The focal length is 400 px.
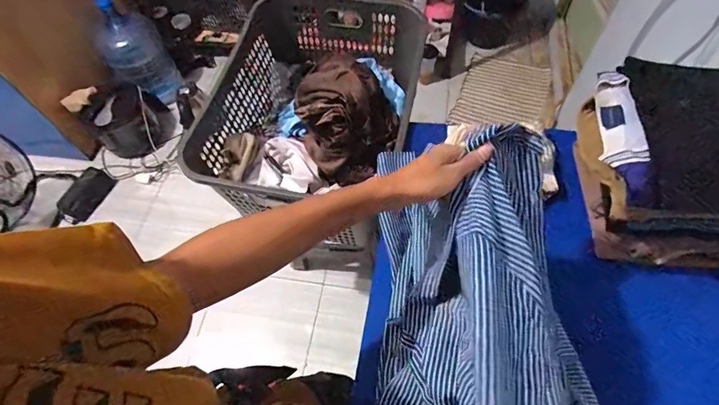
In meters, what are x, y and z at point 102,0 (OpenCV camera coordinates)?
(-1.133, -0.886, 1.741)

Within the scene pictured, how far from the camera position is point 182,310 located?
318 millimetres

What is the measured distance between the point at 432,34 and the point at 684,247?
1.486 metres

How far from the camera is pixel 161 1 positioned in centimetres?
192.8

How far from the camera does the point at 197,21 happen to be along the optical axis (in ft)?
6.704

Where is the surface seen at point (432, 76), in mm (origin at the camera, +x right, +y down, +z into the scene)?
(362, -624, 1958)

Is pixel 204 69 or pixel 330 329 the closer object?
pixel 330 329

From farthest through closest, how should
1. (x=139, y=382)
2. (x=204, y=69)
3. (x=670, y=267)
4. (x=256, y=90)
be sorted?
(x=204, y=69)
(x=256, y=90)
(x=670, y=267)
(x=139, y=382)

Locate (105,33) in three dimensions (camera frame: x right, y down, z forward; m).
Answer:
(-1.162, -0.773, 1.807)

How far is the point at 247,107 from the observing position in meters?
1.005

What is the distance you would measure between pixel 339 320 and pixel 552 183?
0.996m

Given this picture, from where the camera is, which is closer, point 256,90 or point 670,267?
point 670,267

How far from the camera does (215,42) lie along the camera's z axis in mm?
2105

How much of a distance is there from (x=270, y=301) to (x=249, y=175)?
0.732m

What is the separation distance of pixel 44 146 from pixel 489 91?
2140 mm

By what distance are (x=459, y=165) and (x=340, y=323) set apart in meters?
1.151

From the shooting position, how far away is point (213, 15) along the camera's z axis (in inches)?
78.91

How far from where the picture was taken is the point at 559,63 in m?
1.894

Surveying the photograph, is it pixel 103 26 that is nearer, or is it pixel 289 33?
pixel 289 33

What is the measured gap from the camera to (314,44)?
1.087 meters

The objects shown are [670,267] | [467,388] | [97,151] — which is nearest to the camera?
[467,388]

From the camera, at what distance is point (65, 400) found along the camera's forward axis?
0.200 meters

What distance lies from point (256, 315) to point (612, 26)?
1.677 meters
